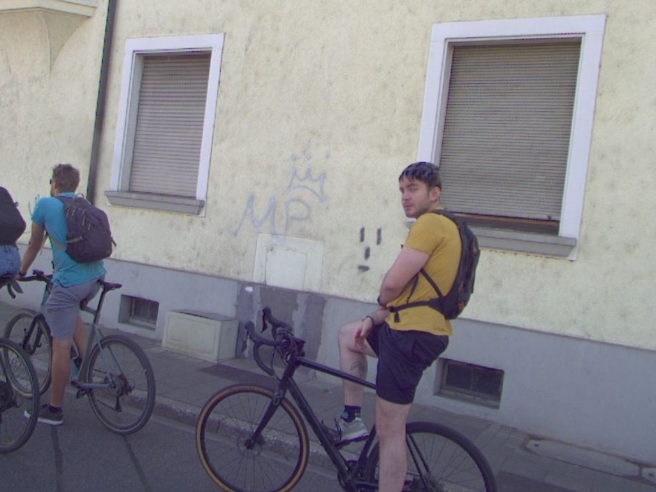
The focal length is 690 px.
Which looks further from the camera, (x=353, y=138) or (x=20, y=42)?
(x=20, y=42)

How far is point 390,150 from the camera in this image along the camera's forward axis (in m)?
7.12

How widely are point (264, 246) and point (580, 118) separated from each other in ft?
11.1

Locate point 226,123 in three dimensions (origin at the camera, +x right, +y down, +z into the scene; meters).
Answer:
(-1.20, -1.38, 7.93)

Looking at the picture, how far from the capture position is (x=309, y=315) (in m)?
7.32

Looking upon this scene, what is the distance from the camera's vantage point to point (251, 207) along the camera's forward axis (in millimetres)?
7747

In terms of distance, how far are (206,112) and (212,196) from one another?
3.20 feet

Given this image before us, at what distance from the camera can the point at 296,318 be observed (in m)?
7.40

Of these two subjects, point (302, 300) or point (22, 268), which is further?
point (302, 300)

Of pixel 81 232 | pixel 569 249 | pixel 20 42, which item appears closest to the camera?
pixel 81 232

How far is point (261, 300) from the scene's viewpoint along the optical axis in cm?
759

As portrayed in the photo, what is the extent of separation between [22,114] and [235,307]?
14.8ft

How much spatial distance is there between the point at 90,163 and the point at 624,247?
631cm

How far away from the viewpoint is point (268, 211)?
25.1 ft

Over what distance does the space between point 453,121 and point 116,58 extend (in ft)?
14.7

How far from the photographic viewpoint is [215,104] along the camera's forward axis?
799 cm

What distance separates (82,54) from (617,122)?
655 centimetres

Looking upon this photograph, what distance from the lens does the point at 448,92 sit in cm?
703

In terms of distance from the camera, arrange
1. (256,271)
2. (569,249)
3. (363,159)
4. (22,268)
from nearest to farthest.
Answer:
(22,268) < (569,249) < (363,159) < (256,271)

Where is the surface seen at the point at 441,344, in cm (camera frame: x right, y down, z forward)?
(56, 48, 355)

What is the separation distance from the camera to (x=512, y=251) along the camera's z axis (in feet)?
21.4

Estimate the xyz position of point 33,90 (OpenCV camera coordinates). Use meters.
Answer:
(-4.18, -2.12, 9.34)

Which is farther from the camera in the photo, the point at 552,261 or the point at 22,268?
the point at 552,261
